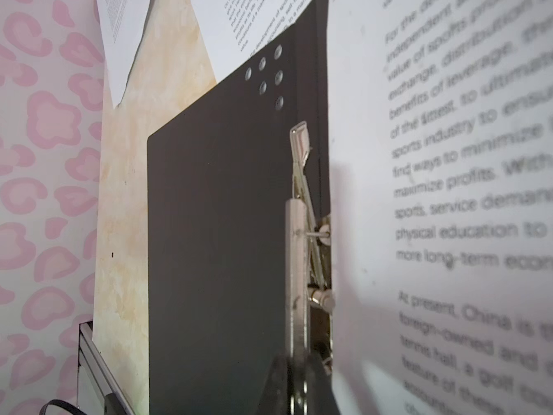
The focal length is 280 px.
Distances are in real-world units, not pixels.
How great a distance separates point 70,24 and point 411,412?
2.285ft

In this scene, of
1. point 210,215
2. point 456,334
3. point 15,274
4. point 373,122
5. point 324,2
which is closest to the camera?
point 456,334

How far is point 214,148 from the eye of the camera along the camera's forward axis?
20.6 cm

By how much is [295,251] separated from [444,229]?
1.74 inches

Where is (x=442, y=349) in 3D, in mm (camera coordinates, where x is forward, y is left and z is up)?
(71, -45, -36)

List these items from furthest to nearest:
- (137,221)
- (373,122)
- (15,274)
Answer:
(15,274), (137,221), (373,122)

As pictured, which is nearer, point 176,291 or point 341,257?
point 341,257

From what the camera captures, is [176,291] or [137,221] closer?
[176,291]

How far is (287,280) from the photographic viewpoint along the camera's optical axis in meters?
0.091

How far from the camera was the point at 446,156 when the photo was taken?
7.0 cm

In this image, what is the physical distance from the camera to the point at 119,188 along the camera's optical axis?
40.5cm

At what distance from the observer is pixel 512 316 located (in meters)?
0.058

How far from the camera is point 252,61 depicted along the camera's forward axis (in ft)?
0.560

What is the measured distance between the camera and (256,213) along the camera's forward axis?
0.161m

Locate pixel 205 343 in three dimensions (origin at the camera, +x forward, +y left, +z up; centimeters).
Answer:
(20.8, 5.2, -9.5)

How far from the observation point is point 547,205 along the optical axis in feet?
0.172

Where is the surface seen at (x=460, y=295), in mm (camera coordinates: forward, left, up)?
(67, -47, -21)

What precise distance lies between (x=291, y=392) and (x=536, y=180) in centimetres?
8.1

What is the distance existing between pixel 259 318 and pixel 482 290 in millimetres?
116

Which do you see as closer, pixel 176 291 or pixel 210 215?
pixel 210 215

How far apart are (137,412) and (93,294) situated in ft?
1.045

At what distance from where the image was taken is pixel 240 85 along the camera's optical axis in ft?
0.592

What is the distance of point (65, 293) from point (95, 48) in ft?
1.419
